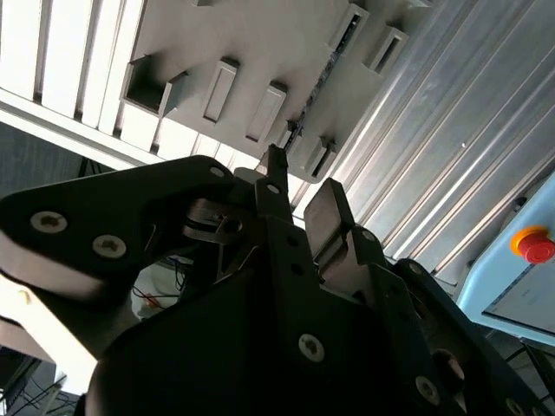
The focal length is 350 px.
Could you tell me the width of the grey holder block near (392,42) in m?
Best guess: 0.019 m.
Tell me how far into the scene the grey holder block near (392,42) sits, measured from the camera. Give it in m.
I'd say 0.269 m.
